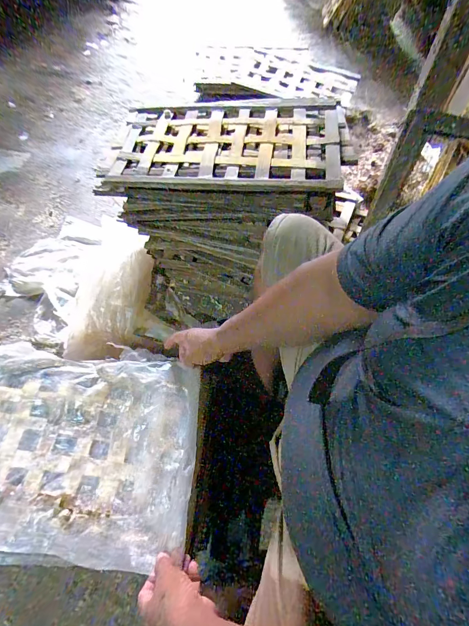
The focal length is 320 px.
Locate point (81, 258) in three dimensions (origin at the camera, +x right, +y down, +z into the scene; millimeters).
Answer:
(-537, -192, 1114)

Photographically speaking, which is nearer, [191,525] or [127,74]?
[191,525]

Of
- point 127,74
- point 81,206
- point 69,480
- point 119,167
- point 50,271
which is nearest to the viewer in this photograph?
point 69,480

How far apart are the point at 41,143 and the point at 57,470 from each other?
139.0 centimetres

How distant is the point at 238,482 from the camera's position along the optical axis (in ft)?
1.799

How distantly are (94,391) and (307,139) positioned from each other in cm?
75.3

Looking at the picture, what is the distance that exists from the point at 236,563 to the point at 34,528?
1.158 ft

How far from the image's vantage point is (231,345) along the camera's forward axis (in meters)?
0.570

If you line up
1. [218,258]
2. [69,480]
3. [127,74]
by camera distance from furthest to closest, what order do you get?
[127,74] > [218,258] > [69,480]

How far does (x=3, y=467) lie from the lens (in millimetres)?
607

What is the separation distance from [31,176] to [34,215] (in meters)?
0.232

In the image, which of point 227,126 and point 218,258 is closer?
point 227,126

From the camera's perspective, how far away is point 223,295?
104.3 centimetres

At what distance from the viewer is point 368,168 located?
1.328 metres

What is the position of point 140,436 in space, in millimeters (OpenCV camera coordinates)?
(-182, 239, 618)

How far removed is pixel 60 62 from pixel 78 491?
6.177ft

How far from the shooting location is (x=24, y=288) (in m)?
1.066

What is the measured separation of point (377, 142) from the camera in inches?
55.33

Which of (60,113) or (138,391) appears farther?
(60,113)

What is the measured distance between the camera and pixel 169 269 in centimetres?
102.9

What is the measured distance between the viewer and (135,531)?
53.7 cm

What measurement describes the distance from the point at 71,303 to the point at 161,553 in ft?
2.621

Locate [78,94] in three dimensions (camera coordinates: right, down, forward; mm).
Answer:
(-753, -1055, 1515)
